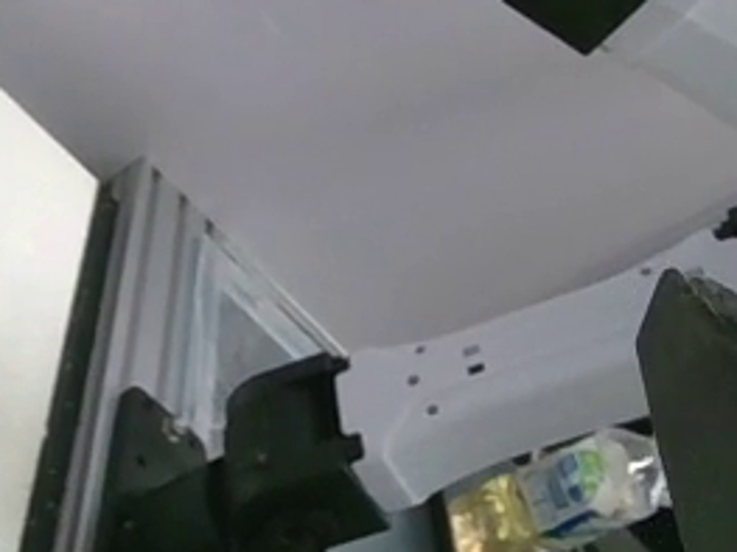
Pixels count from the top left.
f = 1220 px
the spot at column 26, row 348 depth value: 25 inches
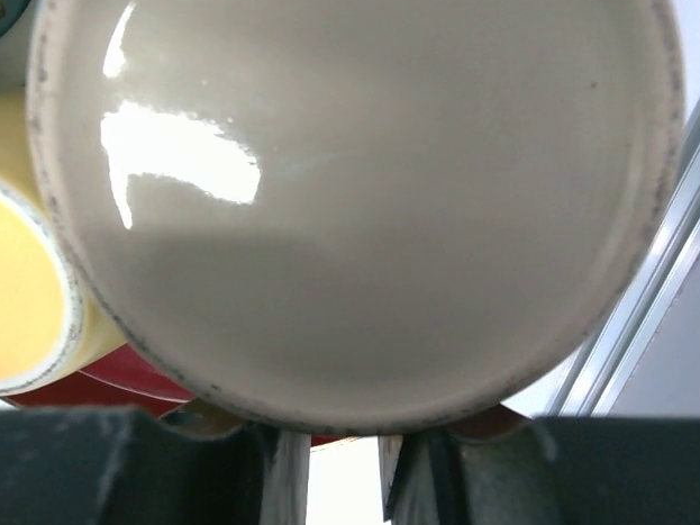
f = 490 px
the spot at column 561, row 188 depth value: 3 inches
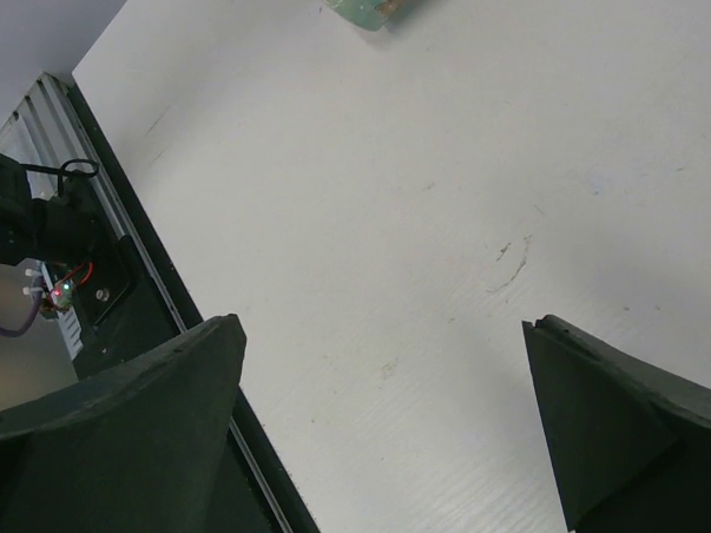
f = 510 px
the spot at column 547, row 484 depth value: 12 inches
